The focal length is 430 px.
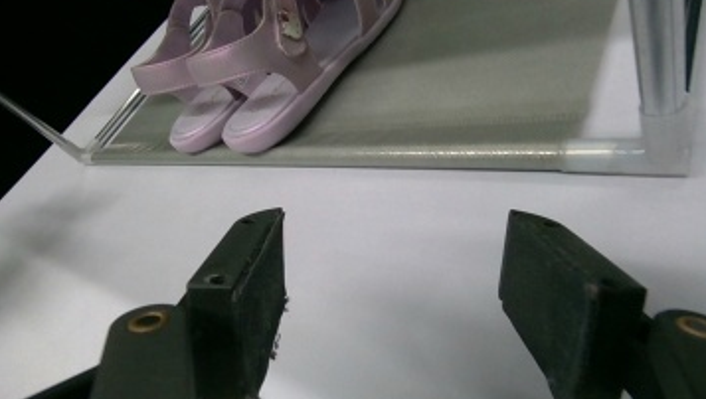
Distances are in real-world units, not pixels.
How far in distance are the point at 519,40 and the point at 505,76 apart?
0.024 m

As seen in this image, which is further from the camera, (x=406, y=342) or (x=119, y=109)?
(x=119, y=109)

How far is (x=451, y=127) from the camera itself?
19.2 centimetres

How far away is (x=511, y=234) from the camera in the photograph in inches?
3.76

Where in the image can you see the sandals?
(271, 52)

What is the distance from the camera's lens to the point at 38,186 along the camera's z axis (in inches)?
18.81

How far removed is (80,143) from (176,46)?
26.1 cm

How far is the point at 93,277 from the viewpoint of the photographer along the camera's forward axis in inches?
11.36

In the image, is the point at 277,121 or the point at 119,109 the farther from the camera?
the point at 119,109

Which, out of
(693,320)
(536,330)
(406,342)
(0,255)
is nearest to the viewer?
(693,320)

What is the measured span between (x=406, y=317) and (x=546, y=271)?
77 mm

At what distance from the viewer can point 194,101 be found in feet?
1.030

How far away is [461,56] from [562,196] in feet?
0.336

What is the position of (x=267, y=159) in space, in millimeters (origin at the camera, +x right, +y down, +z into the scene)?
(-49, -23, 249)

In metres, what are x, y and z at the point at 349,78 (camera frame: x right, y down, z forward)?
(-0.002, -0.074, 0.263)

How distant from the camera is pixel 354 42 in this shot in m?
0.262

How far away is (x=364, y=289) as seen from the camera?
0.167 metres

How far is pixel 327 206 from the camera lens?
0.679 ft
